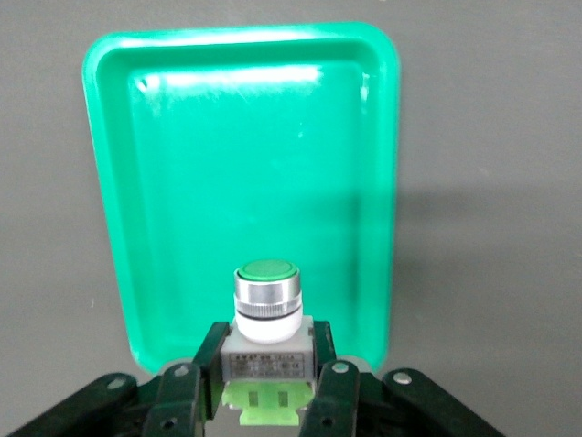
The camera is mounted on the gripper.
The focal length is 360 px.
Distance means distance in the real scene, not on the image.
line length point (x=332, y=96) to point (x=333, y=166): 6.2 cm.
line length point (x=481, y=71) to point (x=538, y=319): 25.5 cm.
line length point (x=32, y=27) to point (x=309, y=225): 30.5 cm.
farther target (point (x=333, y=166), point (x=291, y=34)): Point (x=333, y=166).
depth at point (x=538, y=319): 36.1 cm.
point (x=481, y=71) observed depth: 30.3 cm.
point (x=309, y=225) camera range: 34.7 cm.
